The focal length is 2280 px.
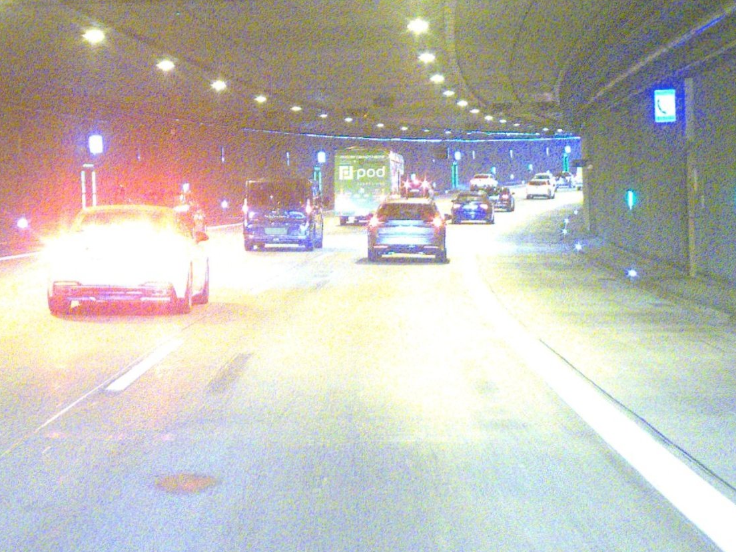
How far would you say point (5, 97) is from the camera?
57742 millimetres

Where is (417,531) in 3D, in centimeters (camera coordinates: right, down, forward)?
(22, 114, 1031)

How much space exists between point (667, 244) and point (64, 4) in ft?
51.3

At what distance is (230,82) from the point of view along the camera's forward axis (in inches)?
2670

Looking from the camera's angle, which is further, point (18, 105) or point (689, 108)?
point (18, 105)

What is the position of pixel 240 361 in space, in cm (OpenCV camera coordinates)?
(-116, 78, 2082)

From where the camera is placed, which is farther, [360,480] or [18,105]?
[18,105]

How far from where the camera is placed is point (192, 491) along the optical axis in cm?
1191

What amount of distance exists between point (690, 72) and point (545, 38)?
1234 cm

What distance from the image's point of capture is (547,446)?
14074mm

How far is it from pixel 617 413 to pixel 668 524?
5497 mm

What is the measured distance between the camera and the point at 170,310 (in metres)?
29.8

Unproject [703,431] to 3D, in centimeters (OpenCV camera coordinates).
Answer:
(221, 102, 1511)

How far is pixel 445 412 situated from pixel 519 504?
15.6ft

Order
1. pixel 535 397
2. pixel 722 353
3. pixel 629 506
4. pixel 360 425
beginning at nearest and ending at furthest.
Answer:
1. pixel 629 506
2. pixel 360 425
3. pixel 535 397
4. pixel 722 353

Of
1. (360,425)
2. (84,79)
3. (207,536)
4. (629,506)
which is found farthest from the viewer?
(84,79)

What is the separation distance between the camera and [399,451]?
1374cm

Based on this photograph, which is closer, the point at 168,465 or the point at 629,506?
the point at 629,506

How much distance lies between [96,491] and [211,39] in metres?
40.9

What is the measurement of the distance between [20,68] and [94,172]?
12569 mm

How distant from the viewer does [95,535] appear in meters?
10.2

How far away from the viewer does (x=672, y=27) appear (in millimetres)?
39783

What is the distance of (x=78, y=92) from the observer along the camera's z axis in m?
68.7
